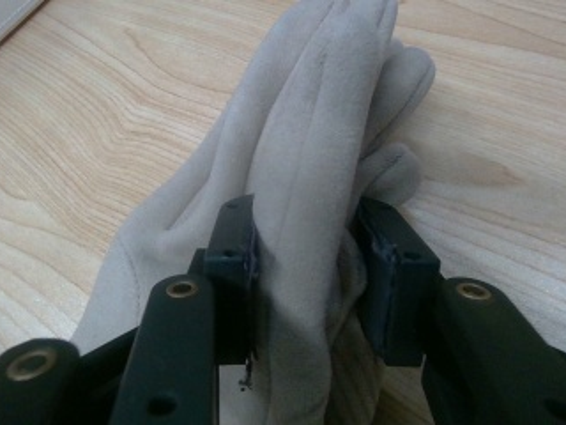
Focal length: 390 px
In three-dimensional space, how far apart are pixel [473, 326] and the glove at [315, 107]? Roughly is fine. Write numbers in words.
Fifty-three millimetres.
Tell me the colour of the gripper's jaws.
The gripper's jaws are black.
What is the depth value of the glove at [315, 107]? Roughly is fine. Write numbers in words.
Eighty-six millimetres.
So is pixel [517, 162] further from the camera than 60 millimetres, would you say? (Y/N)
Y.
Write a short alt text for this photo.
A robot gripper pinches a soft grey glove above a pale wood-grain surface.
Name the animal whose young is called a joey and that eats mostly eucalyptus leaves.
That animal is the koala.
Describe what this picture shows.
A two-jawed gripper with brass-coloured round fittings is closed around a light grey, suede-like glove, with a light wood-grain surface beneath it.
